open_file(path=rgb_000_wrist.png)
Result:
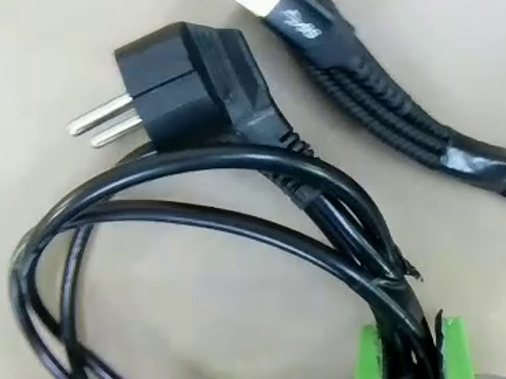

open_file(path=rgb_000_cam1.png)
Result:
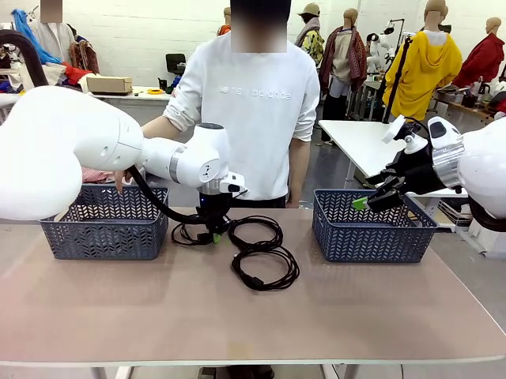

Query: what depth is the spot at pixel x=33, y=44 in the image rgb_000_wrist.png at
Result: 16.8 cm
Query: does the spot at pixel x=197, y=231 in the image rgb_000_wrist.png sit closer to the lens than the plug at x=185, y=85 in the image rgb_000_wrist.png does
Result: no
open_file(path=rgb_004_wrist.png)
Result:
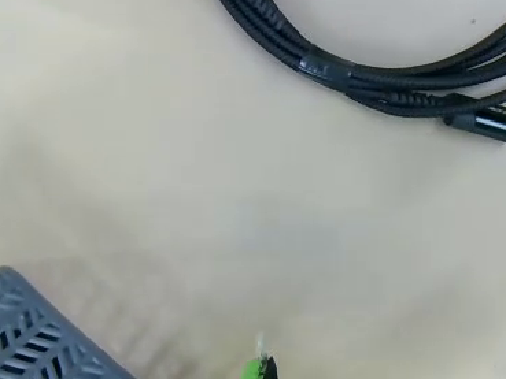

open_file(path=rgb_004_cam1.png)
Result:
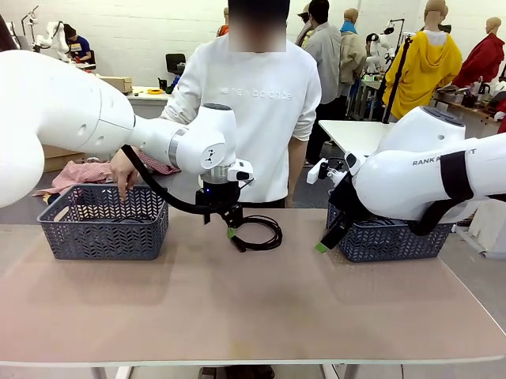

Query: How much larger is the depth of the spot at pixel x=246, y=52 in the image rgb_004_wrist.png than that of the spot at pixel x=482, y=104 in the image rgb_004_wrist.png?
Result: 3.0 cm
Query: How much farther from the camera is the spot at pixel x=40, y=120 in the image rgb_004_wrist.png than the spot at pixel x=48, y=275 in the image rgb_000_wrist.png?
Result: 5.0 cm
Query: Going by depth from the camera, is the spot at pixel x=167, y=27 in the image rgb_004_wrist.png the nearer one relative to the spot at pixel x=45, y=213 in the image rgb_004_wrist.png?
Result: yes
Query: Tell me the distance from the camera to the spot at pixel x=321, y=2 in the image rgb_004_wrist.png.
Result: 19.5 cm
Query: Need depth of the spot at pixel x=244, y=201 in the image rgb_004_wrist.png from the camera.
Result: 23.1 cm
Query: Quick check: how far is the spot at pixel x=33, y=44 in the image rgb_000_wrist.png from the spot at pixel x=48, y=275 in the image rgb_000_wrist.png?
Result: 9.5 cm
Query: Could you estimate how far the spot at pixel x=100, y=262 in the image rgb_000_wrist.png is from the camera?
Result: 18.9 cm
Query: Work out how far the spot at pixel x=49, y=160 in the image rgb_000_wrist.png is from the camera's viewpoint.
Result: 18.1 cm
